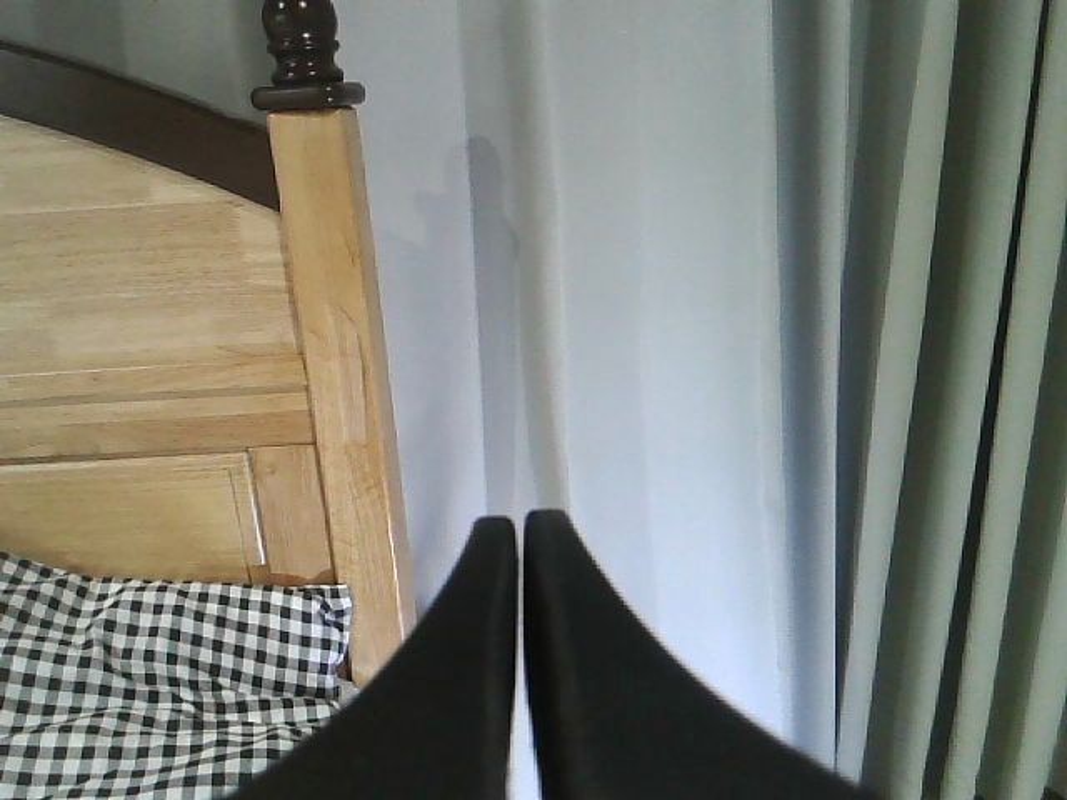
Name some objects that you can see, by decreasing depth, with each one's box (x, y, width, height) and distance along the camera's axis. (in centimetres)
1. light gray curtain: [837, 0, 230, 800], 107.6 cm
2. light gray curtain: [338, 0, 511, 763], 81.6 cm
3. light gray curtain: [0, 0, 272, 118], 81.1 cm
4. wooden bed frame: [0, 0, 413, 685], 75.5 cm
5. black white checkered bedding: [0, 552, 352, 246], 72.5 cm

